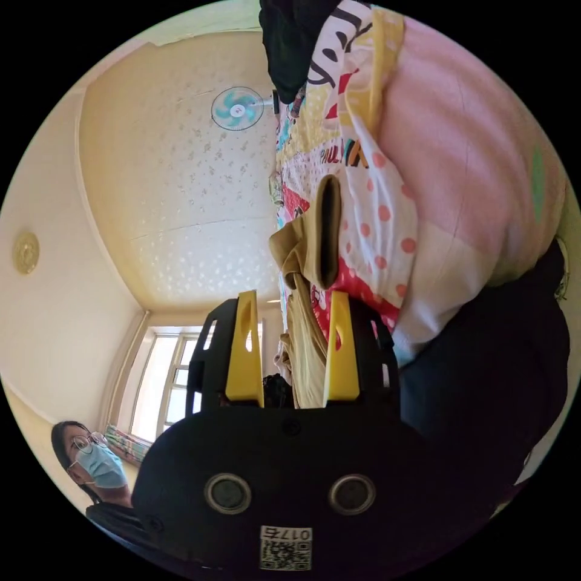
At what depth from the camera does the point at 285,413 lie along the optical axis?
0.156 ft
